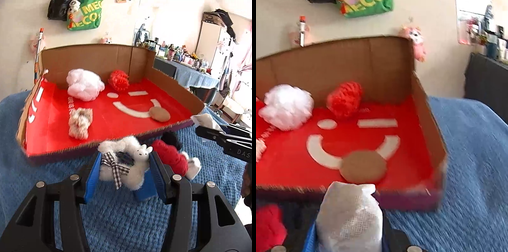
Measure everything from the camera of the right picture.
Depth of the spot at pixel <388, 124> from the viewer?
327 mm
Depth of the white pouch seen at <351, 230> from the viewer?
84 mm
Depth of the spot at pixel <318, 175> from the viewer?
217 mm
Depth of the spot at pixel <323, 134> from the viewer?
301 mm
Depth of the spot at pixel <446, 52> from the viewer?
1264 mm
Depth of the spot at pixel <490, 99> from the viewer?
1010 mm
